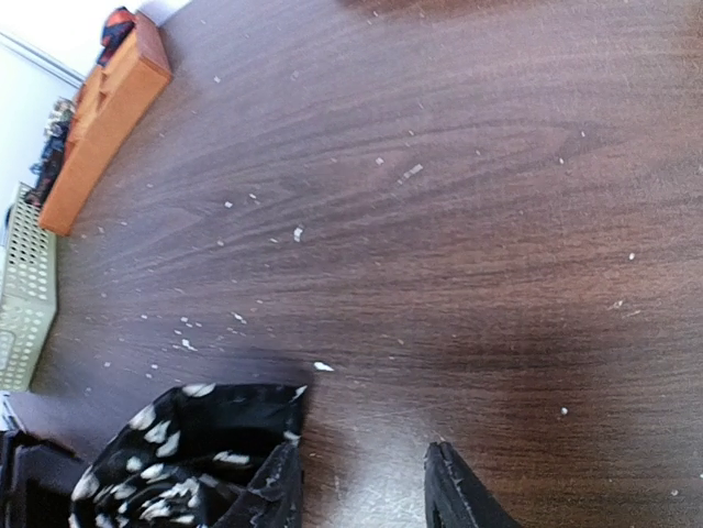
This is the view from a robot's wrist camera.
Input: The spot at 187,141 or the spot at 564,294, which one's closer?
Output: spot at 564,294
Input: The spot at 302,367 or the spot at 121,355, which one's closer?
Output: spot at 302,367
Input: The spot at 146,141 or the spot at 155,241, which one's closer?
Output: spot at 155,241
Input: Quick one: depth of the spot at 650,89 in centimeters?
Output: 11.8
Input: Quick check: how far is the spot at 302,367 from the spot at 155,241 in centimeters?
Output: 17.7
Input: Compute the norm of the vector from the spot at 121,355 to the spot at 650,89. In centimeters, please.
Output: 37.6
